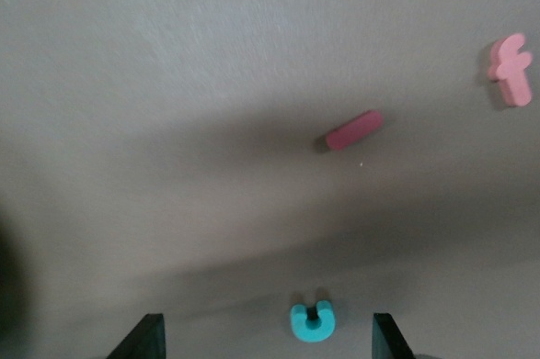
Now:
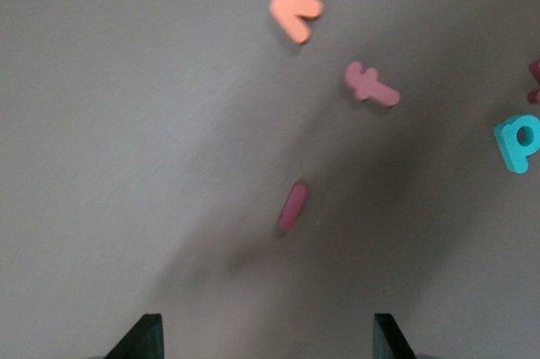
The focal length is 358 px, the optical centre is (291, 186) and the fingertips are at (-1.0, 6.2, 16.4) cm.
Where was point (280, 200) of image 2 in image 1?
[345, 116]
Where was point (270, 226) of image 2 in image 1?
[316, 134]
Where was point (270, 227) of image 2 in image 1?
[315, 135]
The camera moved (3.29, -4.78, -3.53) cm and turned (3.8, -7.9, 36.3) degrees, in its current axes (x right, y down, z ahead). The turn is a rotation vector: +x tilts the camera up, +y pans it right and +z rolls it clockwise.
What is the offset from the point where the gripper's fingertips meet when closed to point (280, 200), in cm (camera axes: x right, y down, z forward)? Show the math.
In image 1: (345, 116)
Lens distortion: small
Without the rotation = (345, 116) rotated by (-3.8, 7.9, -36.3) degrees = (347, 104)
Disparity in y = 104 - 200 = -96 px
Pixels from centre = 104 - 186 = -82 px
Depth = (focal length · move down - pixels from centre · move ahead) / disparity = (358 · (-4.78) - (-82) · (-3.53)) / (-96) = (-1711.24 - 289.46) / (-96) = -2000.7 / (-96) = 20.8 cm
Right of the camera = (x - centre x) · depth / focal length = (280 - 291) · 20.8 / 358 = -0.6 cm
Down from the camera = (y - centre y) · depth / focal length = (200 - 186) · 20.8 / 358 = 0.8 cm
Offset = (right, down, depth) - fingertips = (-0.6, 0.8, 20.8) - (-1.0, 6.2, 16.4) = (0.4, -5.4, 4.4) cm
Is that point where the fingertips would close? no
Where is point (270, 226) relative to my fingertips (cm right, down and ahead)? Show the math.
In image 1: (316, 134)
Lens distortion: small
Without the rotation = (316, 134) rotated by (-3.8, 7.9, -36.3) degrees = (334, 136)
Disparity in y = 136 - 226 = -90 px
Pixels from centre = 136 - 186 = -50 px
Depth = (focal length · move down - pixels from centre · move ahead) / disparity = (358 · (-4.78) - (-50) · (-3.53)) / (-90) = (-1711.24 - 176.5) / (-90) = -1887.74 / (-90) = 21.0 cm
Right of the camera = (x - centre x) · depth / focal length = (270 - 291) · 21.0 / 358 = -1.2 cm
Down from the camera = (y - centre y) · depth / focal length = (226 - 186) · 21.0 / 358 = 2.3 cm
Offset = (right, down, depth) - fingertips = (-1.2, 2.3, 21.0) - (-1.0, 6.2, 16.4) = (-0.2, -3.9, 4.6) cm
Is that point where the fingertips would close? no
